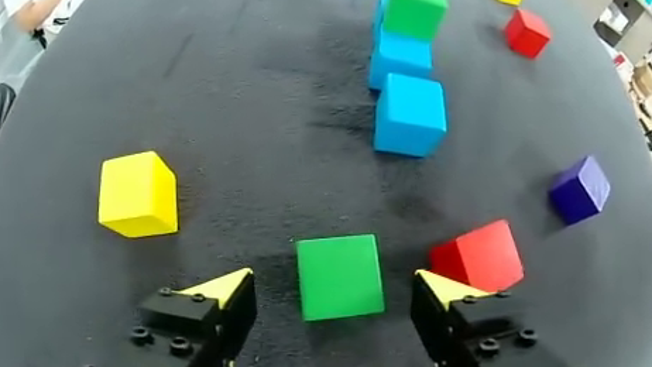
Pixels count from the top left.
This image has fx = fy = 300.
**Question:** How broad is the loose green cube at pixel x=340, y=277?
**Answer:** Best guess: 30 millimetres.

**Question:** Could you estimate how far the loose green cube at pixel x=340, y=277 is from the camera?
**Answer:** The depth is 100 millimetres.

